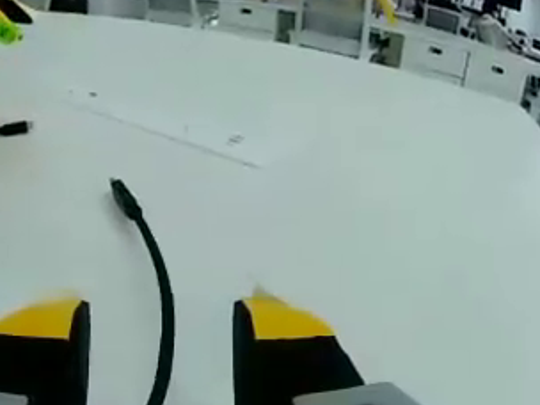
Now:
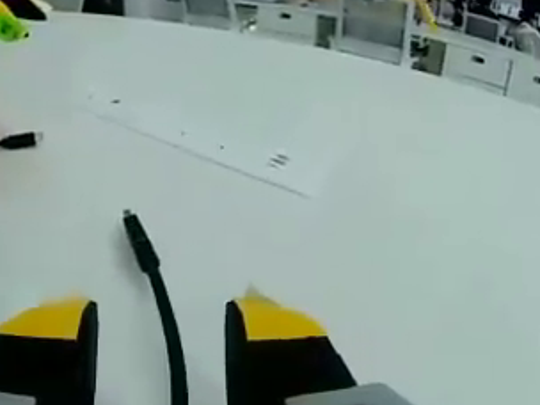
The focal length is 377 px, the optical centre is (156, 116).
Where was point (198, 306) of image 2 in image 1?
[172, 244]
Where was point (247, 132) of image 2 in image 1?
[207, 117]
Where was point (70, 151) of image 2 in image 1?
[59, 138]
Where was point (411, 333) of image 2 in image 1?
[343, 264]
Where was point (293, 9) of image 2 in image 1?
[254, 4]
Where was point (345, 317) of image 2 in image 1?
[288, 251]
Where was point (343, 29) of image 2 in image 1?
[303, 23]
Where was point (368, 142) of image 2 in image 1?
[313, 124]
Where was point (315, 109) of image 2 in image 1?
[267, 97]
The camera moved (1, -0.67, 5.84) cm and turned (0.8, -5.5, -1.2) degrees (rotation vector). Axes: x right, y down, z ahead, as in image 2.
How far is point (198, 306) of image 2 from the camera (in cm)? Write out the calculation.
Match in image 1: (172, 244)
Lens distortion: too large to triangulate
Depth ≈ 15.8 cm
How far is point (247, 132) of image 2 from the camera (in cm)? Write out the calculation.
Match in image 1: (207, 117)
Lens distortion: small
Corrected for the turn = (207, 117) rotated by (-0.8, 5.5, 1.2) degrees = (244, 124)
Disparity in y = 124 - 132 = -8 px, too small to triangulate
Depth ≈ 34.3 cm
